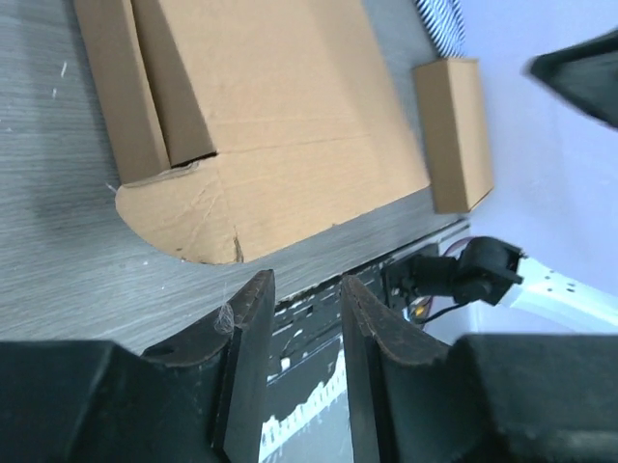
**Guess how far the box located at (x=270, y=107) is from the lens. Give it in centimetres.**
Around 23.6 centimetres.

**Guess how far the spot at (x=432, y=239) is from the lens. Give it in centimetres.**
Around 67.3 centimetres.

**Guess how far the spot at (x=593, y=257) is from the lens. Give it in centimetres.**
Around 71.9 centimetres.

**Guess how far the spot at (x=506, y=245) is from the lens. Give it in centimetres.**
Around 51.8 centimetres.

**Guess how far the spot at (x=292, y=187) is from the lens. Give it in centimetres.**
Around 23.3 centimetres.

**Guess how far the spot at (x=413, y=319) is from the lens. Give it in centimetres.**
Around 59.8 centimetres.

